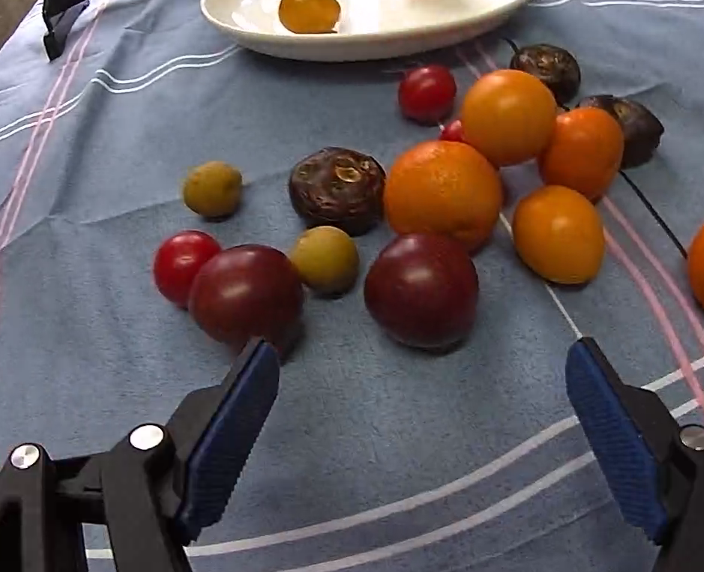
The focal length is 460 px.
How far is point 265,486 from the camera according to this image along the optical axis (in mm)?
146

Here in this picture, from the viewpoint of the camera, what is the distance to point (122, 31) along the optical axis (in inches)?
12.91

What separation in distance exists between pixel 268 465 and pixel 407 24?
0.914 feet

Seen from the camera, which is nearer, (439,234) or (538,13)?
(439,234)

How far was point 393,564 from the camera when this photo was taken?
0.410 feet

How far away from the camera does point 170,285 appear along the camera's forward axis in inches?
6.80

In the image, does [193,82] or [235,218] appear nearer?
[235,218]

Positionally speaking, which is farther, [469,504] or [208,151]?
[208,151]

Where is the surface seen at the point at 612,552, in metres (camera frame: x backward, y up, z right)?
(-0.111, -0.088, 0.076)

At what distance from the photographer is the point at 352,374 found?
0.164 metres

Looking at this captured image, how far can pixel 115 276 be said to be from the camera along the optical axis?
199 millimetres

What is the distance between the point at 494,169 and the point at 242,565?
16.9 cm

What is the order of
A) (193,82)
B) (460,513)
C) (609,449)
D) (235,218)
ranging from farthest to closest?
(193,82) > (235,218) > (460,513) > (609,449)

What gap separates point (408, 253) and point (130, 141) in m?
0.205

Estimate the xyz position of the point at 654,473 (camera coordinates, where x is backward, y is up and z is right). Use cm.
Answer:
(-6.3, -3.5, 5.0)

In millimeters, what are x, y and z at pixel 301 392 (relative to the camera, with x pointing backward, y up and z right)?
(-163, -38, -19)

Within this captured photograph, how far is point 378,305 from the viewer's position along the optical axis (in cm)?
14.9

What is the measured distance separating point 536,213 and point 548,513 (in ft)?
0.345

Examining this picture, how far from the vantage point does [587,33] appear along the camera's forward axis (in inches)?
10.26

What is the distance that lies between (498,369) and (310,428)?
0.069 m

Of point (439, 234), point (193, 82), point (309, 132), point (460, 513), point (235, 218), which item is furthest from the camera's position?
point (193, 82)

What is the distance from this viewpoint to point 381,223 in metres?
0.197

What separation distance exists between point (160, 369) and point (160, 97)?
0.637 feet
